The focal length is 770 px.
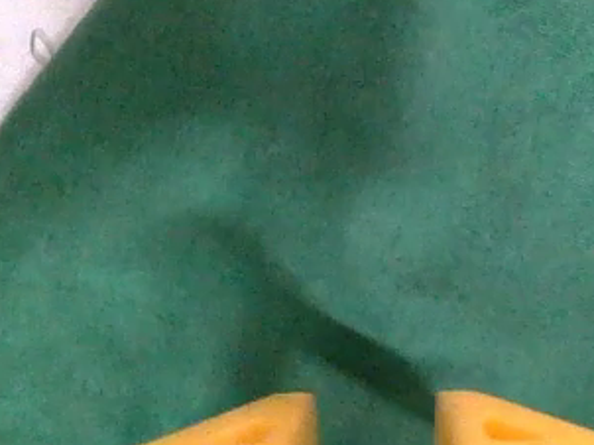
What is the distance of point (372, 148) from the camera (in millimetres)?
143

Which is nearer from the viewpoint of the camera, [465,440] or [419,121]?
[465,440]

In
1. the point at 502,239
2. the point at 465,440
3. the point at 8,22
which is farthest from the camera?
the point at 502,239

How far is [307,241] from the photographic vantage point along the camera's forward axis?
0.478 feet

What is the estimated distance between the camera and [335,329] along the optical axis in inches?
5.96

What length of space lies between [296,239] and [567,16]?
72 millimetres

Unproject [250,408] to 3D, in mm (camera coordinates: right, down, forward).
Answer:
(-5, 20, 88)

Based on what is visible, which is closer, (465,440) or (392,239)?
(465,440)

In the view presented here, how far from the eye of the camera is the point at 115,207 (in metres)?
0.138

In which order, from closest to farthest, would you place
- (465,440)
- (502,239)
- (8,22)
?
(465,440) → (8,22) → (502,239)

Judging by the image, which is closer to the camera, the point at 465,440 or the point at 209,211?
the point at 465,440

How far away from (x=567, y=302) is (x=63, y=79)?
0.111 metres

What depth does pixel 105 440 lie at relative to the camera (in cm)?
14.7

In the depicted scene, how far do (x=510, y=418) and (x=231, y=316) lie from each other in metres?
0.074

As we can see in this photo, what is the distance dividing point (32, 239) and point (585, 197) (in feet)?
0.358

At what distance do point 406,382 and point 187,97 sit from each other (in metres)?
0.071

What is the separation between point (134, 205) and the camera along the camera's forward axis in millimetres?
139

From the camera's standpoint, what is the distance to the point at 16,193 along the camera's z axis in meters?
0.137

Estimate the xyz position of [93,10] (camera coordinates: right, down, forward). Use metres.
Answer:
(-0.036, -0.038, 0.136)

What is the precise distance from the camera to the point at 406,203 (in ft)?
0.483

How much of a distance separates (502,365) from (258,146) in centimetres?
7.0

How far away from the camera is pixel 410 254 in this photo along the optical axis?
150 mm

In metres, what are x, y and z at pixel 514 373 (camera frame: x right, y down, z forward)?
(0.046, 0.032, 0.164)
